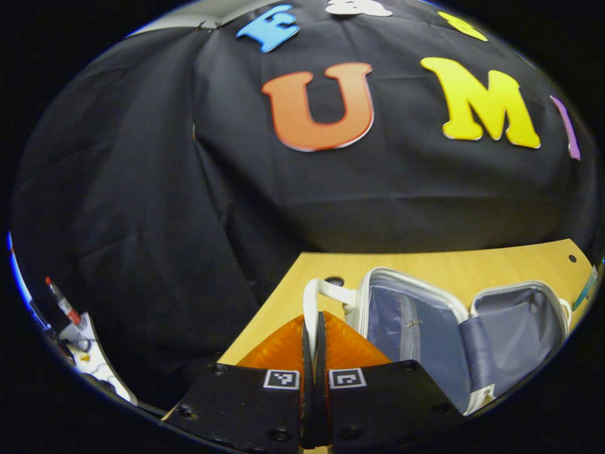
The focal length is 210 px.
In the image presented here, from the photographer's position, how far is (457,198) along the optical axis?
36.9 centimetres

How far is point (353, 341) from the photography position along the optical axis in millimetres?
94

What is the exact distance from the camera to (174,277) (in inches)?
18.47

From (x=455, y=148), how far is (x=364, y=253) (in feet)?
1.294

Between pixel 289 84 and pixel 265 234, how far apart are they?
497 mm

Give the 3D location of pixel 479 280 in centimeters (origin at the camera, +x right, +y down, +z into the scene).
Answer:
(39.9, 13.8, 30.5)

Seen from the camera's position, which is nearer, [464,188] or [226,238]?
[464,188]

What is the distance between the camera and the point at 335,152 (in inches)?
17.21

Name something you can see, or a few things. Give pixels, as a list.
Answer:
- suitcase (457, 333)

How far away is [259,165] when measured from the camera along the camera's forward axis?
19.79 inches

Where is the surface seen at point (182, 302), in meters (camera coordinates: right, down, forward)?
(-0.365, 0.254, 0.481)

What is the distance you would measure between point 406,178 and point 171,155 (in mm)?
613

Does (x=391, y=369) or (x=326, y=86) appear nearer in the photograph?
(x=391, y=369)

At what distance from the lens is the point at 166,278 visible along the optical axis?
17.80 inches

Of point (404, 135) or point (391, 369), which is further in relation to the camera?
point (404, 135)

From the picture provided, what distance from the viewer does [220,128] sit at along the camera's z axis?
1.541ft

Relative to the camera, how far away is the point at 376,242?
1.618 feet

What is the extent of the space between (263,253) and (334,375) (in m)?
0.581
